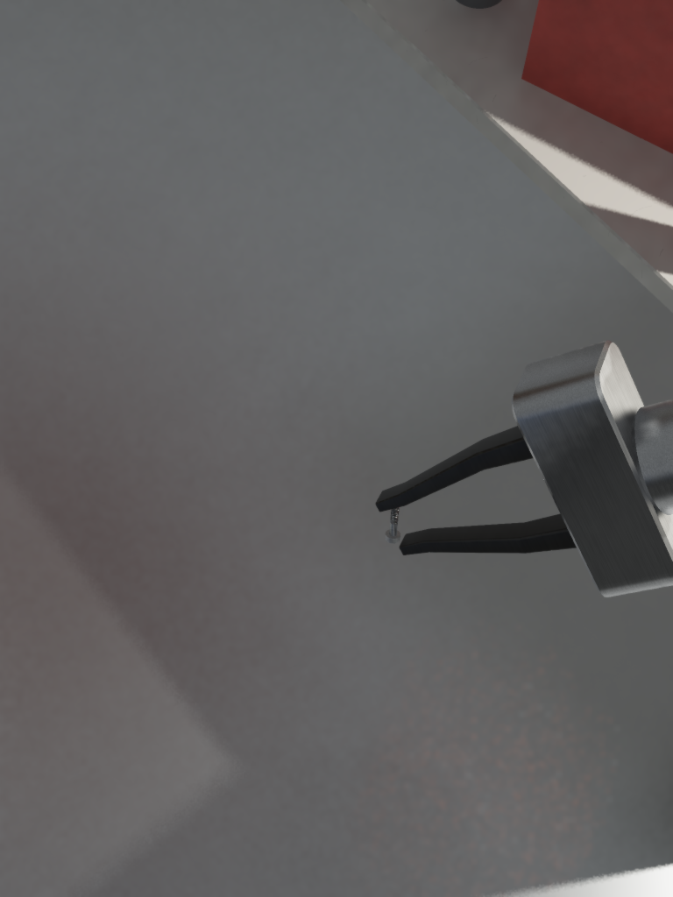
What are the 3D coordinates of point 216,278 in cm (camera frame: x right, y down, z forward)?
(-17.5, -24.9, 185.5)

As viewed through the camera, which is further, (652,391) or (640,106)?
(652,391)

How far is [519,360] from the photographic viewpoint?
5.932 feet

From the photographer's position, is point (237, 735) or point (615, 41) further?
point (237, 735)

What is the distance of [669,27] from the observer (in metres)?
1.04

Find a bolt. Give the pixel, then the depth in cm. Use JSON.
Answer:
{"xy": [393, 533], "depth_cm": 78.9}

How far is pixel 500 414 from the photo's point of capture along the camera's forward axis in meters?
1.77

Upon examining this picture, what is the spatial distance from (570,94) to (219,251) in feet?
2.66

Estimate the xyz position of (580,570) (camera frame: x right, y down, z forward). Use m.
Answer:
(0.323, 0.162, 1.679)

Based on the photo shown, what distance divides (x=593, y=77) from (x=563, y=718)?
0.82m

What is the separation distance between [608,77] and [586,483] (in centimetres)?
56.0

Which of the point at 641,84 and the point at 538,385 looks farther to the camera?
the point at 641,84

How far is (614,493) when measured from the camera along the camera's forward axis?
0.69 m

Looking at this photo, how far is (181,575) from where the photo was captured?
1.67 m

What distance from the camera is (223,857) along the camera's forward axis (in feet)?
4.99

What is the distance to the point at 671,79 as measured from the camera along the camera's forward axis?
42.47 inches

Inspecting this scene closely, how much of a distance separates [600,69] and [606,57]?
0.02m

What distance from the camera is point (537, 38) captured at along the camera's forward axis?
3.703 feet
